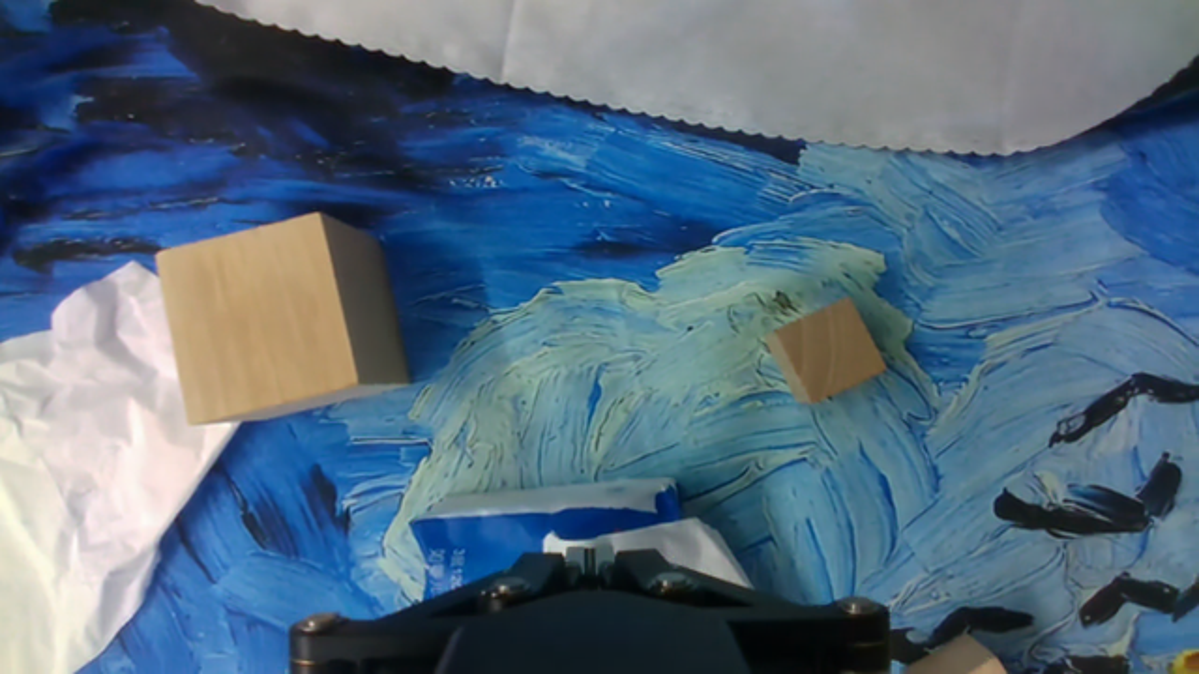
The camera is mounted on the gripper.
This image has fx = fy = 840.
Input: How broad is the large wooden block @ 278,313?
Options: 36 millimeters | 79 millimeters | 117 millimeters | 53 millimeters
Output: 79 millimeters
